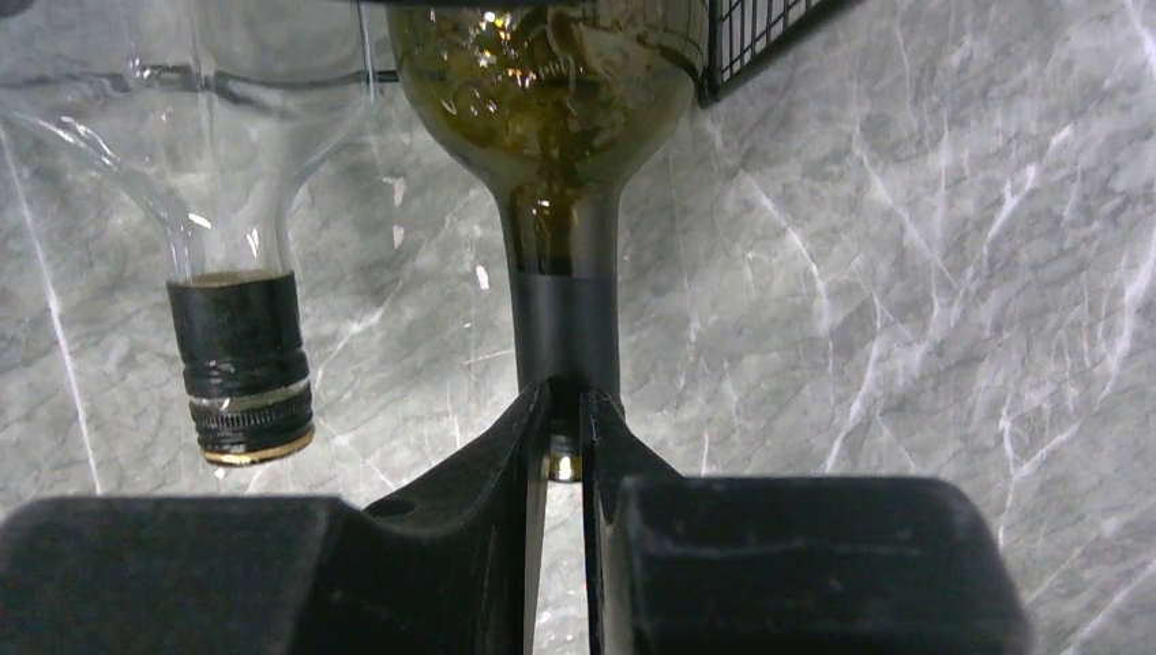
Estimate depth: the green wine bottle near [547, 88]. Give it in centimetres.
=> 12.4 centimetres
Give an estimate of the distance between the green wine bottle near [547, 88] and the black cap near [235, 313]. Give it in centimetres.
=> 9.3 centimetres
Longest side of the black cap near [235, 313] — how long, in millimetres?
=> 49 millimetres
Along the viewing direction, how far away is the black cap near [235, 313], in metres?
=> 0.144 metres
